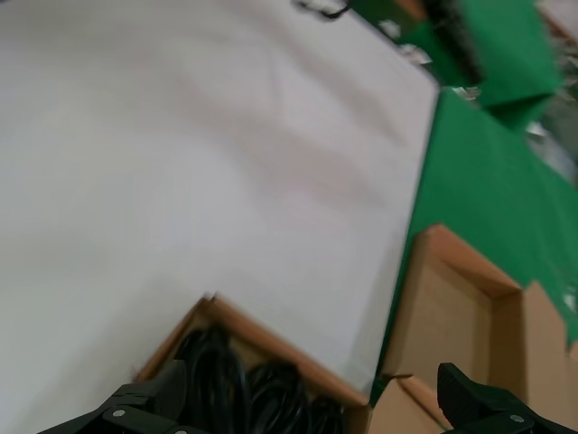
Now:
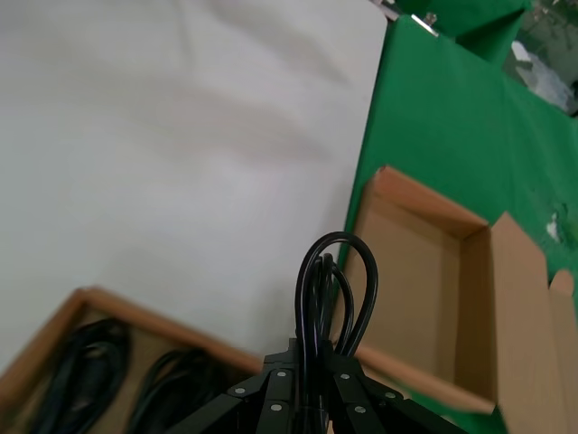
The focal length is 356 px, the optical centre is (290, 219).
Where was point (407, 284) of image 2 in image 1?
[447, 332]
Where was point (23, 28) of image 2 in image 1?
[155, 62]
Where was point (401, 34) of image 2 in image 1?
[448, 106]
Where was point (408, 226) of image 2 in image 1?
[449, 280]
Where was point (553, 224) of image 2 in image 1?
[570, 296]
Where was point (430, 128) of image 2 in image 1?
[469, 193]
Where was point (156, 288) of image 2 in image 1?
[248, 305]
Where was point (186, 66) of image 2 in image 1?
[276, 110]
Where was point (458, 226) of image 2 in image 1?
[493, 286]
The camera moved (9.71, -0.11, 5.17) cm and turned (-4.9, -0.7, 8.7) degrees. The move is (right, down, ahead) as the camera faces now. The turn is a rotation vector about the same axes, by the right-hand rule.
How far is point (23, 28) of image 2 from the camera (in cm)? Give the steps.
Match in image 1: (155, 62)
Lens distortion: small
Corrected for the turn = (155, 62) rotated by (4.9, 0.7, -8.7) degrees = (129, 48)
Parallax in x = 129 − 23 = 106 px
Pixels from centre = 129 − 290 = -161 px
Depth = (focal length × move right − pixels from centre × move ahead) ÷ parallax = (356 × 9.71 − (-161) × 5.17) ÷ 106 = (3456.76 − (-832.37)) ÷ 106 = 4289.13 ÷ 106 = 40.5 cm
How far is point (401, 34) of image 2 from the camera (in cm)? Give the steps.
Match in image 1: (448, 106)
Lens distortion: small
Corrected for the turn = (448, 106) rotated by (4.9, 0.7, -8.7) degrees = (437, 47)
Parallax in x = 437 − 401 = 36 px
Pixels from centre = 437 − 290 = 147 px
Depth = (focal length × move right − pixels from centre × move ahead) ÷ parallax = (356 × 9.71 − 147 × 5.17) ÷ 36 = (3456.76 − 759.99) ÷ 36 = 2696.77 ÷ 36 = 74.9 cm
